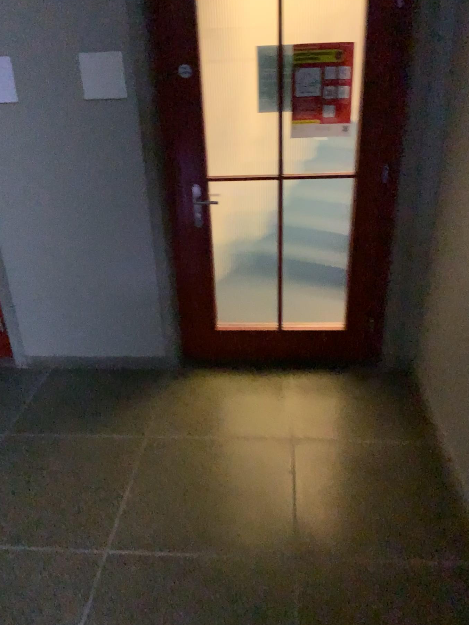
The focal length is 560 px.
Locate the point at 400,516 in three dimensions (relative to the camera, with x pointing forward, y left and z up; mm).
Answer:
(2239, -668, -822)

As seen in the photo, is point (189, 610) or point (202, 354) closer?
point (189, 610)

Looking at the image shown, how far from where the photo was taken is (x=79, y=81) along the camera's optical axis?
2647 mm

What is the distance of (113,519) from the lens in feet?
7.49

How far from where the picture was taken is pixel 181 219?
9.80 feet

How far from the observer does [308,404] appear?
9.65 ft

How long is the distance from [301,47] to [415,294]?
4.51 ft

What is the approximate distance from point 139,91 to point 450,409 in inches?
80.4

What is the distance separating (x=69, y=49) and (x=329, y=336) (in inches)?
79.7

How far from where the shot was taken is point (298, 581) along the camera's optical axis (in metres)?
1.99

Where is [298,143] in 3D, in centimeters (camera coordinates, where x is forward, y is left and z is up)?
(277, -32, 84)

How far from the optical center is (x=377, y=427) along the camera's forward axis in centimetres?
274

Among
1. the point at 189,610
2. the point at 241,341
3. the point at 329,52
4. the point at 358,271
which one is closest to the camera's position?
the point at 189,610

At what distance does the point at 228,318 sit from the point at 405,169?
1543mm

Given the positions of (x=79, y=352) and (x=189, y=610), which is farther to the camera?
(x=79, y=352)

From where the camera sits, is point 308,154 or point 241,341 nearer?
point 308,154

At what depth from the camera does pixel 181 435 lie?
108 inches

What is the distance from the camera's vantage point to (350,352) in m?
3.28

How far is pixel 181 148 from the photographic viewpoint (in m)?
2.81

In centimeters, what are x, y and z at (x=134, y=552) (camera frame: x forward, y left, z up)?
(213, 38, -92)

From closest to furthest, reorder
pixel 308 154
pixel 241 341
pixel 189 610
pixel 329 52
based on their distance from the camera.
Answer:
pixel 189 610 < pixel 329 52 < pixel 308 154 < pixel 241 341

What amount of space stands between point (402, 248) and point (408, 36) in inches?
39.3

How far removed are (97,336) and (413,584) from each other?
6.98 feet
